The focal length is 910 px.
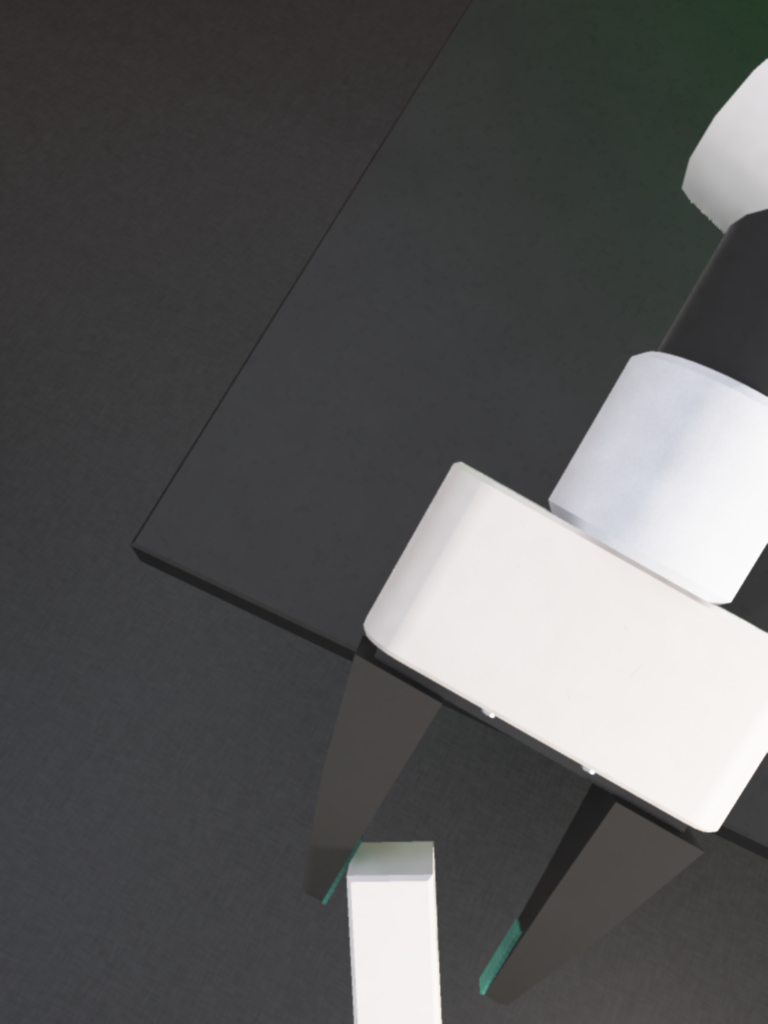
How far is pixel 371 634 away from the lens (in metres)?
0.273

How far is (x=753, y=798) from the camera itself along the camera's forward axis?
0.448m

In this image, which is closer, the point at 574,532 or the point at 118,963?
the point at 574,532

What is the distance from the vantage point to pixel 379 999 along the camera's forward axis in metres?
0.284

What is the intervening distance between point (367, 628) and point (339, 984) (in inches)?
38.11

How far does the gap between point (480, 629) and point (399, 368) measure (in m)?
0.297

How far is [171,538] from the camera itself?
493 mm

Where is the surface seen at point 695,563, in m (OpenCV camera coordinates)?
(0.086, 0.014, 0.251)

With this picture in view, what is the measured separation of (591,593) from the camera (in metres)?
0.263

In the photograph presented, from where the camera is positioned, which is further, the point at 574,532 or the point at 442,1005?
the point at 442,1005

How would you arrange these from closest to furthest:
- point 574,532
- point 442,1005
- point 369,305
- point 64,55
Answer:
point 574,532 → point 369,305 → point 442,1005 → point 64,55

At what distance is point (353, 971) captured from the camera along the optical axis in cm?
28.5

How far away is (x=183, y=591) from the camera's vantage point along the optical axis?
1.269m

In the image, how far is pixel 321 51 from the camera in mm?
1672

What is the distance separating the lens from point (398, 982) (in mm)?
283

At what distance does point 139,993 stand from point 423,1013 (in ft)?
3.097

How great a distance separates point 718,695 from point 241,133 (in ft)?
5.077

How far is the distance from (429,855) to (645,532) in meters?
0.128

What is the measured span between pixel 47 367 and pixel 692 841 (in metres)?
1.319

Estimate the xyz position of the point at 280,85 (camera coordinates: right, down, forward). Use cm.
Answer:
(-18.6, -76.6, 163.7)

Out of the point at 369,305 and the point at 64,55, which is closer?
the point at 369,305

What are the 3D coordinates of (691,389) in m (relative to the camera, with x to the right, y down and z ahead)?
(0.085, -0.034, 0.251)

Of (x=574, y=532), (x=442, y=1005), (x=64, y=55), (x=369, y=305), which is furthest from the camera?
(x=64, y=55)
